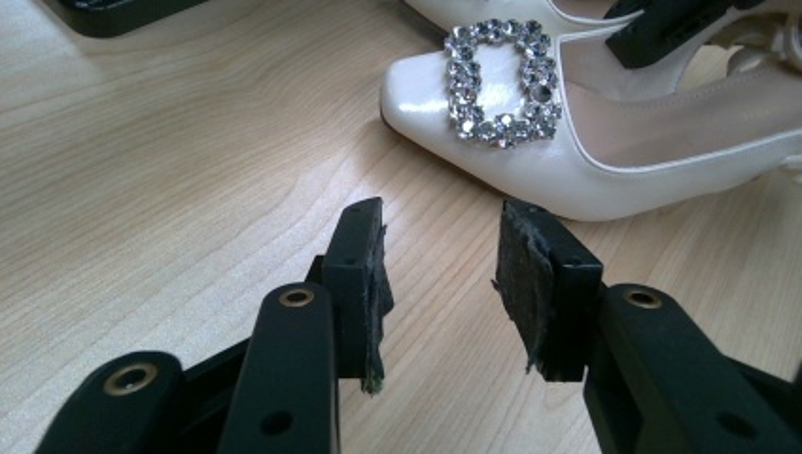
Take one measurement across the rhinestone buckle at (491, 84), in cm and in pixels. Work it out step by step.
Real size ≈ 4.1 cm
Endpoints: (448, 90), (557, 76)
Size in the image = √((557 - 448)² + (90 - 76)²) = 110 px
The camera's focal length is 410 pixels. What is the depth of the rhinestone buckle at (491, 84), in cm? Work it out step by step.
Depth = focal length · real size / size in the image = 410 · 4.1 / 110 = 15.3 cm
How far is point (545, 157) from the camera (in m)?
0.159
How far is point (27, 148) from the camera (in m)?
0.140
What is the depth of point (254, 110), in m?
0.172
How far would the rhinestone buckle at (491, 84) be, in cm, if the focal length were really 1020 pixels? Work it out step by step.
Depth = focal length · real size / size in the image = 1020 · 4.1 / 110 = 38.0 cm
